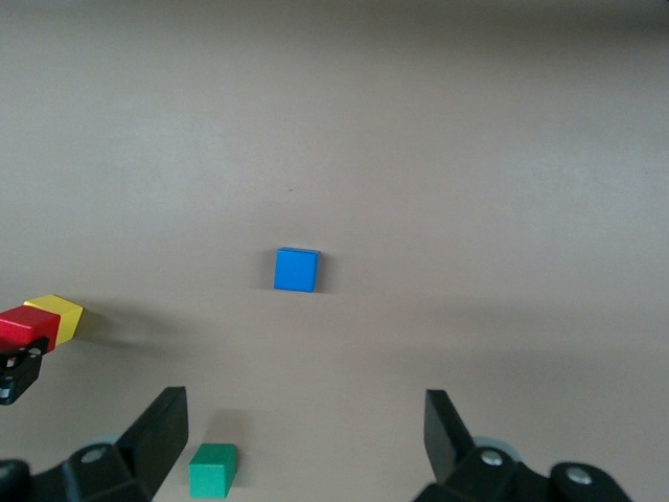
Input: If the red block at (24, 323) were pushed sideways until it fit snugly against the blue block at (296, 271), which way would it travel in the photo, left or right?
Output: right
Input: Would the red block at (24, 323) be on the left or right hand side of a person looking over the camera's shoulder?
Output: left
